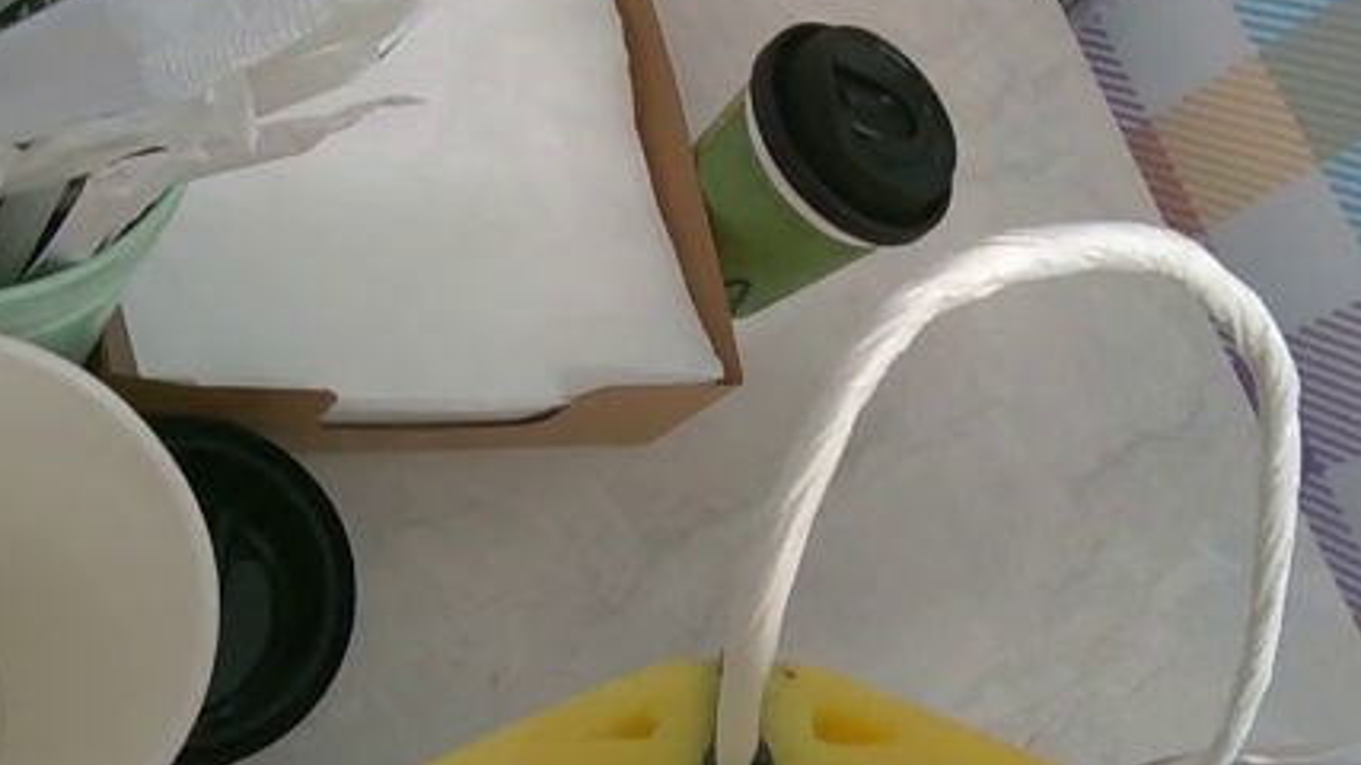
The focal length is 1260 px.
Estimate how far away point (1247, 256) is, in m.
0.838
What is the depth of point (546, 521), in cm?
42.9
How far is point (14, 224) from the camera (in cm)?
20.5
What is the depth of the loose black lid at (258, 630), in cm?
33.2
